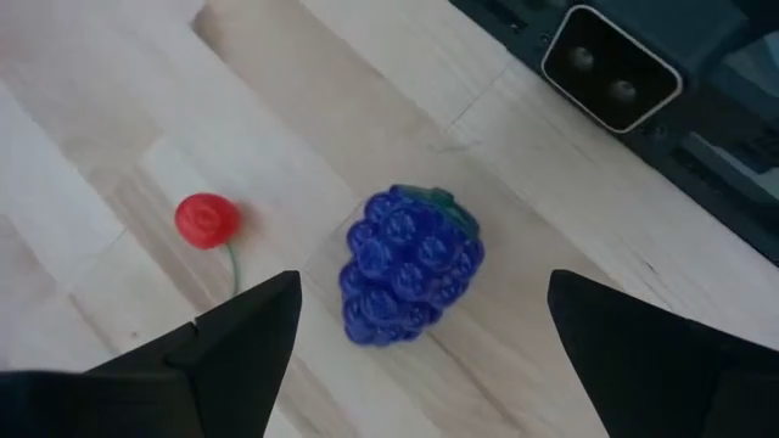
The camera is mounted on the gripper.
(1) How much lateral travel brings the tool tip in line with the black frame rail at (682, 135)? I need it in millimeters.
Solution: 106 mm right.
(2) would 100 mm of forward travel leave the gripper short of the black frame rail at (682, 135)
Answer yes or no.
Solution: No.
